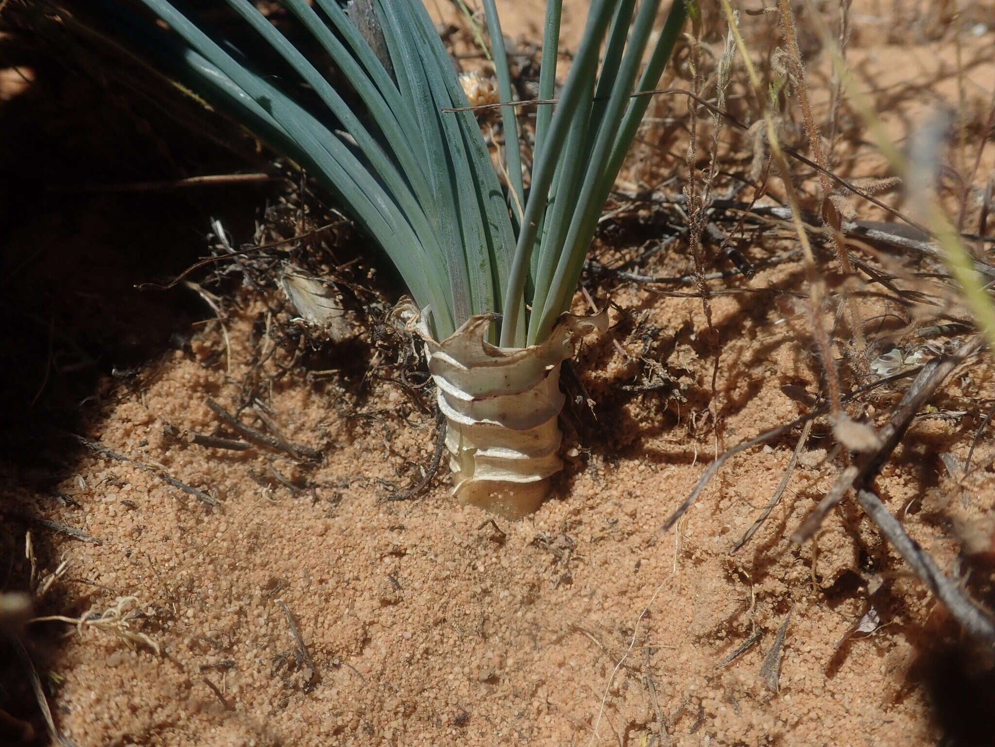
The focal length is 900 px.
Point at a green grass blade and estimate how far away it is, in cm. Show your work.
Pixel: (562, 204)
Edge pixels: (528, 344), (592, 63)
Size in pixels = √((592 − 528)² + (344 − 63)²) = 288 px
Physical size ≈ 4.1 cm
Distance = focal length × physical size / size in pixels = 900 × 4.1 / 288 = 12.8 cm
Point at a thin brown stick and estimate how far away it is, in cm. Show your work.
Pixel: (744, 129)
Edge pixels: (446, 109), (927, 232)
Size in pixels = √((927 − 446)² + (232 − 109)²) = 496 px
Physical size ≈ 7.3 cm
Distance = focal length × physical size / size in pixels = 900 × 7.3 / 496 = 13.2 cm
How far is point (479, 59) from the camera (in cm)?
20.5
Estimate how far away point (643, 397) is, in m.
0.165
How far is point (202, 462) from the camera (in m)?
0.164
